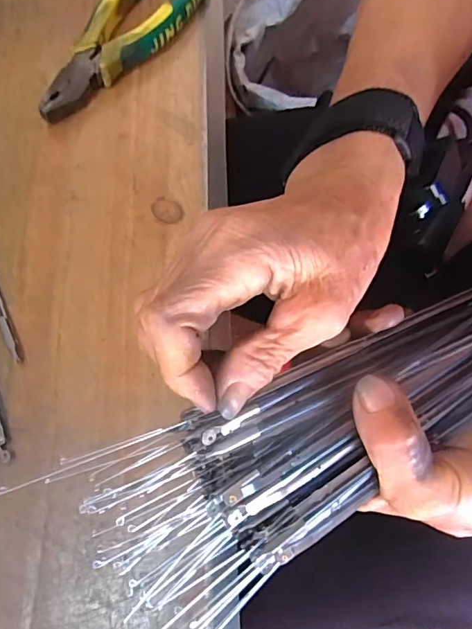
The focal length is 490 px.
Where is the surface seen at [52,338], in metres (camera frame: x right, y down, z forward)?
(-0.103, 0.015, 0.269)

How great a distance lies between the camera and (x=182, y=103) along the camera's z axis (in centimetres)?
34.2

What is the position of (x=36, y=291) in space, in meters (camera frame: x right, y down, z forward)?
(-0.116, -0.012, 0.282)

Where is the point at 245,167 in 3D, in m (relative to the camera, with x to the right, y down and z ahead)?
(0.007, -0.127, 0.457)

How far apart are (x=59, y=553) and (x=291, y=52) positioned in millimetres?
843

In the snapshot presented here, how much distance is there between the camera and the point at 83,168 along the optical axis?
319mm

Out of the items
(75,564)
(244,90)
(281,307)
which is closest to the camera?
(281,307)

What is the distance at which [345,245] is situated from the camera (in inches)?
7.89

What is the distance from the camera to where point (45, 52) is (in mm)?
352

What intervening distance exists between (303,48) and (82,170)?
66.2 cm

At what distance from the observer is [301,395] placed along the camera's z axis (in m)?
0.22

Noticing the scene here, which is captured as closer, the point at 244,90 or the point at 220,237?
the point at 220,237

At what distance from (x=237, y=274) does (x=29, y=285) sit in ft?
0.52

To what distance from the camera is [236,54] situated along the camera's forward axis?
0.59m

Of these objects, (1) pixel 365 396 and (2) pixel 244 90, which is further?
(2) pixel 244 90

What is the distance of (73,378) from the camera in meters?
0.26

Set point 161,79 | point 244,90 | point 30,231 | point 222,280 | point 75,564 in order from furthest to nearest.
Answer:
point 244,90 > point 161,79 > point 30,231 > point 75,564 > point 222,280

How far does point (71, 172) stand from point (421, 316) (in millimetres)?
226

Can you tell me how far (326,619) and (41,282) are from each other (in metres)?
0.27

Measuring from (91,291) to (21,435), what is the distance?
8.9cm

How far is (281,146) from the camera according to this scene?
45.2 cm

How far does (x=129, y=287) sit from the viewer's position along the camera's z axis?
0.925 ft

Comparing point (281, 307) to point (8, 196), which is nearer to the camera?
point (281, 307)
